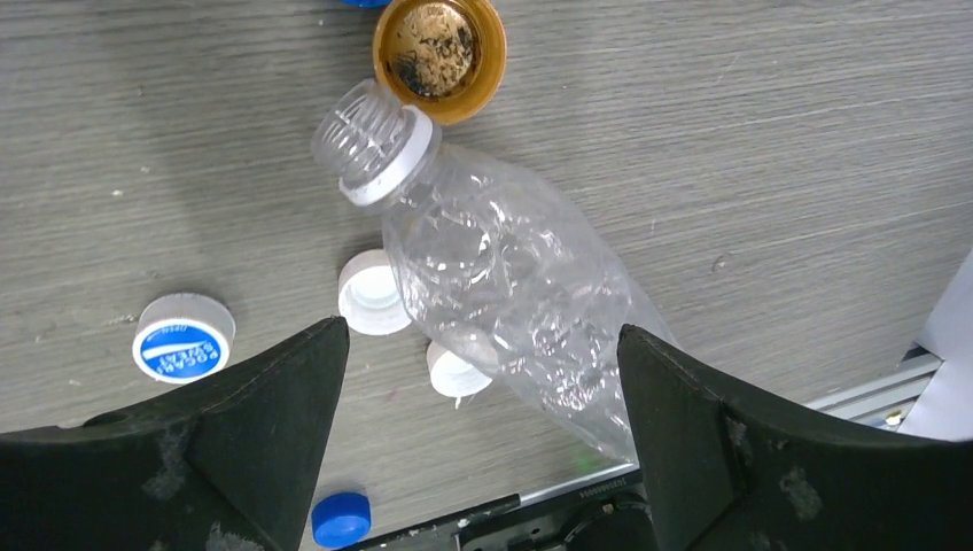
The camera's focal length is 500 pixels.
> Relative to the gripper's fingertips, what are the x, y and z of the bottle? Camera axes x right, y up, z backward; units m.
0.012, 0.013, -0.004
